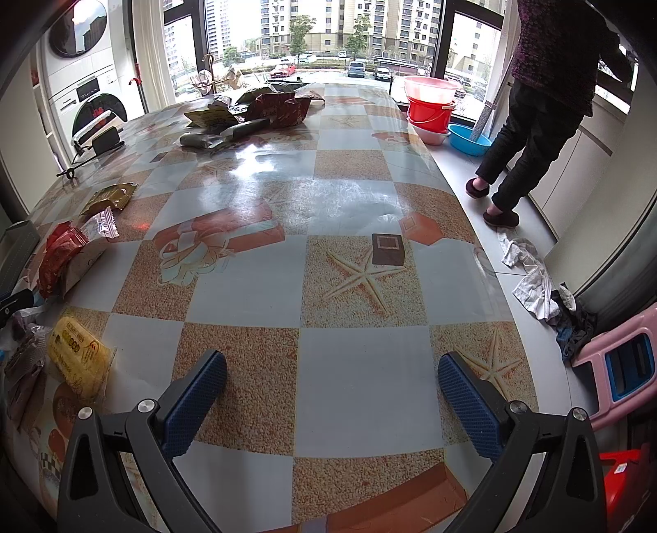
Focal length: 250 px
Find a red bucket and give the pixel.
[429, 109]

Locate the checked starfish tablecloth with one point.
[353, 263]

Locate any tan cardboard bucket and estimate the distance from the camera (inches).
tan cardboard bucket not found

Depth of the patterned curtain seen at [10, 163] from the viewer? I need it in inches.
patterned curtain not visible

